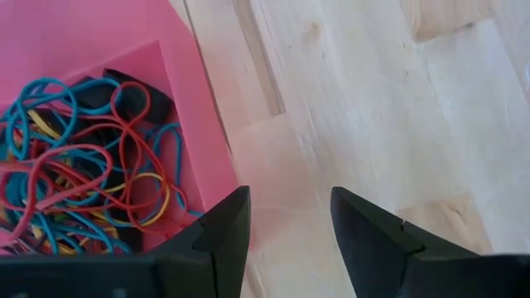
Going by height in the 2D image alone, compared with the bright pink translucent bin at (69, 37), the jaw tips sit lower.
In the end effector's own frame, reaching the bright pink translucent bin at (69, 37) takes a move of 15.5 centimetres left, 6.7 centimetres up and 11.2 centimetres forward.
